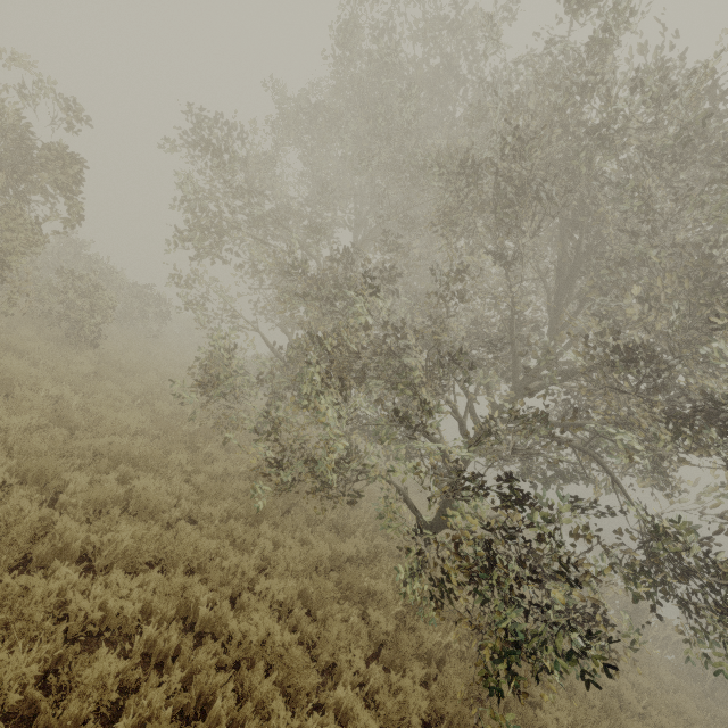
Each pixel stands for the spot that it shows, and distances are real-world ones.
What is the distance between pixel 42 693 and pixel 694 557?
8.16m

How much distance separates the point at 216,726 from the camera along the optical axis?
399cm

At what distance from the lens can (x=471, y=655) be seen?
740cm

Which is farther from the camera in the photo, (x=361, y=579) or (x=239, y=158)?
(x=239, y=158)

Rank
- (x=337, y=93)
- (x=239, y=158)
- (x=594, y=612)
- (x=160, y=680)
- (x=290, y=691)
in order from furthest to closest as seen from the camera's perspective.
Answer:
(x=337, y=93) → (x=239, y=158) → (x=594, y=612) → (x=290, y=691) → (x=160, y=680)

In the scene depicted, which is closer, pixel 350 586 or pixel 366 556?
pixel 350 586

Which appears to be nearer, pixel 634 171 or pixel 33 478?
pixel 33 478

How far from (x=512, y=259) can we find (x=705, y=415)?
3.93 m

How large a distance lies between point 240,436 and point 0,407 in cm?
572

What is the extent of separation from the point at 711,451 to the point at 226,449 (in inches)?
448

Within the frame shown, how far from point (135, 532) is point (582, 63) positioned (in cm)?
1024

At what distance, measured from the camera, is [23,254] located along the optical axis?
8812 millimetres

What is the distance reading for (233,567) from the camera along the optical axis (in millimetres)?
6008

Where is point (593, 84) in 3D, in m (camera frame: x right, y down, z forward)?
(3.71, -4.53, 5.90)

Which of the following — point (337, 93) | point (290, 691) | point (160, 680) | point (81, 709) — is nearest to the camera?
point (81, 709)

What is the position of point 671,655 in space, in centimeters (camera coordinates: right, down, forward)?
(1371, 1300, 1622)

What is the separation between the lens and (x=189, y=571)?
592cm

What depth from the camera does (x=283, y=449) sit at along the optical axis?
354 inches

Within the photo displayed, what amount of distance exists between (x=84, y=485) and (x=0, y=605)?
89.9 inches

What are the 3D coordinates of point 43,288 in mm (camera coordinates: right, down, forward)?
(-10659, -2518, 12117)

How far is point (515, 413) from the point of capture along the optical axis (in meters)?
5.68

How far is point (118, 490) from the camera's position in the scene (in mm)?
6422

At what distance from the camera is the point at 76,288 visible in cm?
1245
